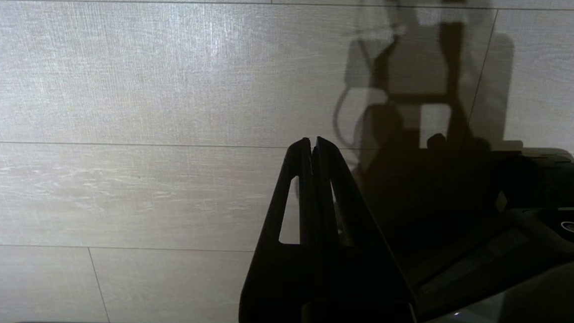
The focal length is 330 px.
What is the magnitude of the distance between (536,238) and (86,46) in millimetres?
559

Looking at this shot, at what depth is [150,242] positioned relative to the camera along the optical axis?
562 mm

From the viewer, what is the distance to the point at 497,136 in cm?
47.6

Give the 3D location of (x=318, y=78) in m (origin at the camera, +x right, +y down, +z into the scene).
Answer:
(0.043, -0.114, 0.447)

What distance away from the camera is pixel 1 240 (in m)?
0.569

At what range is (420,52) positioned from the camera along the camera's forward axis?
0.430 metres

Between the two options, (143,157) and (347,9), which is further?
(143,157)

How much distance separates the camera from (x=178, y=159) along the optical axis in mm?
495

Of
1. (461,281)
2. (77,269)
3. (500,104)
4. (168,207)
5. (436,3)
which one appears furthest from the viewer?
(77,269)

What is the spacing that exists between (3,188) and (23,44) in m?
0.249

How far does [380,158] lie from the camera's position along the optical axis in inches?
19.42

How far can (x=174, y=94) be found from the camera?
1.494 feet

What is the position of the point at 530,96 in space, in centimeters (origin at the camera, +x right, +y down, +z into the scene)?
(33.8, -9.0, 45.3)

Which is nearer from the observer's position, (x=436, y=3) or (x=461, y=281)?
(x=461, y=281)

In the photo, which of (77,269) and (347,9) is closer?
(347,9)

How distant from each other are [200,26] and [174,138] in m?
0.163

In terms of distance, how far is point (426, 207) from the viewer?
526 mm

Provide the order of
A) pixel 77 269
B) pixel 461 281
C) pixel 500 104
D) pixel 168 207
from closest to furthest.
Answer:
pixel 461 281 → pixel 500 104 → pixel 168 207 → pixel 77 269

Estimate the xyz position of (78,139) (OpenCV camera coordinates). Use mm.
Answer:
(-315, -33, 485)

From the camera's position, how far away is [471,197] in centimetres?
51.7

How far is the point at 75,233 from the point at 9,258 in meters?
0.153

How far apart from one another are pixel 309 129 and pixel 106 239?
0.402m

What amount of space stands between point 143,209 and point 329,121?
334 mm
